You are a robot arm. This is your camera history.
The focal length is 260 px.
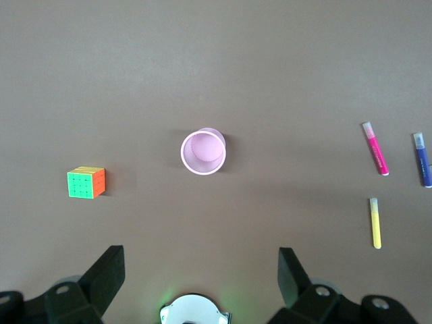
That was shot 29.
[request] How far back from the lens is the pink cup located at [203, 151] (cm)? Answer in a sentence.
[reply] From where the picture was taken, the pink cup located at [203, 151] is about 61.0 cm away.
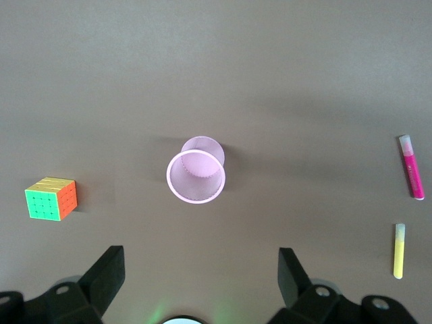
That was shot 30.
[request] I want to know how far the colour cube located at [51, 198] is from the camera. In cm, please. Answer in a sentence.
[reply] The colour cube located at [51, 198] sits 47.0 cm from the camera.
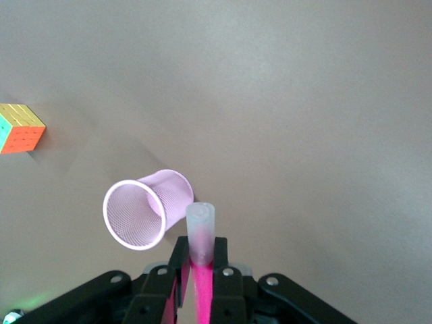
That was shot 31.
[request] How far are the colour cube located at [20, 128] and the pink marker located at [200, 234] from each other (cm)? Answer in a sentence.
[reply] Taking depth into account, the colour cube located at [20, 128] and the pink marker located at [200, 234] are 43.0 cm apart.
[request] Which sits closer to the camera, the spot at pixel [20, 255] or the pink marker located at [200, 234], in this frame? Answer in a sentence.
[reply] Between the spot at pixel [20, 255] and the pink marker located at [200, 234], the one closer to the camera is the pink marker located at [200, 234].
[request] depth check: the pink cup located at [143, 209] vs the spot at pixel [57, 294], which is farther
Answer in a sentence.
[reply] Comparing how far the pink cup located at [143, 209] and the spot at pixel [57, 294] are from the camera, the farther is the spot at pixel [57, 294].
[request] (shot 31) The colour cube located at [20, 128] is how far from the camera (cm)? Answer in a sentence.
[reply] The colour cube located at [20, 128] appears at a camera distance of 42.3 cm.
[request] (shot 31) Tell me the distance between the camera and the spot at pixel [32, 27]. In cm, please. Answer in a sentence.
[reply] Judging by eye, the spot at pixel [32, 27] is 43.6 cm from the camera.
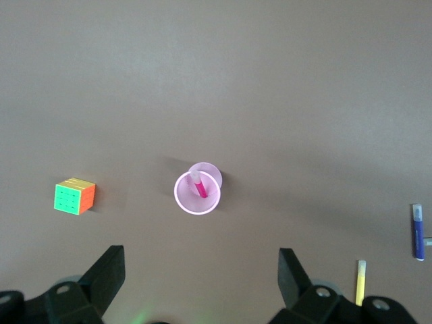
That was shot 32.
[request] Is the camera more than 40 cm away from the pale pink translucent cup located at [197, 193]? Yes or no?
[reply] Yes
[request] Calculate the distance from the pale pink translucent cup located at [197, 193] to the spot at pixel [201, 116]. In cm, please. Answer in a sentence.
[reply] A straight line from the pale pink translucent cup located at [197, 193] to the spot at pixel [201, 116] would be 17.2 cm long.
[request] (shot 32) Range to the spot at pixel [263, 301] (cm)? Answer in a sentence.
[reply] The camera is separated from the spot at pixel [263, 301] by 64.7 cm.
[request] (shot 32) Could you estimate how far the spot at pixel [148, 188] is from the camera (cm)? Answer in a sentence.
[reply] Along the camera's viewing axis, the spot at pixel [148, 188] is 61.4 cm out.
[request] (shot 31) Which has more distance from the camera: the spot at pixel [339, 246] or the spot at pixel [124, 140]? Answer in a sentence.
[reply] When the spot at pixel [124, 140] and the spot at pixel [339, 246] are compared by camera distance, the farther is the spot at pixel [124, 140].
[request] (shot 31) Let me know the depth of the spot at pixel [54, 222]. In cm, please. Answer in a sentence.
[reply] The range from the camera to the spot at pixel [54, 222] is 49.4 cm.
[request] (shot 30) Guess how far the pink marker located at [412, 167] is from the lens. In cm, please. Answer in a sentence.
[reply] Along the camera's viewing axis, the pink marker located at [412, 167] is 46.5 cm out.
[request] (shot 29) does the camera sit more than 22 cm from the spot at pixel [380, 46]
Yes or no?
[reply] Yes
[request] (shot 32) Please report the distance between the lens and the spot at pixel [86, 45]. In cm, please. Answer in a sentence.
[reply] The camera sees the spot at pixel [86, 45] at a depth of 56.0 cm.
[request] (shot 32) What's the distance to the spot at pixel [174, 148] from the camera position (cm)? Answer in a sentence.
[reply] Measured from the camera, the spot at pixel [174, 148] is 58.9 cm away.
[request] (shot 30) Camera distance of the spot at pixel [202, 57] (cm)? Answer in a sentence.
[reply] The depth of the spot at pixel [202, 57] is 42.7 cm.
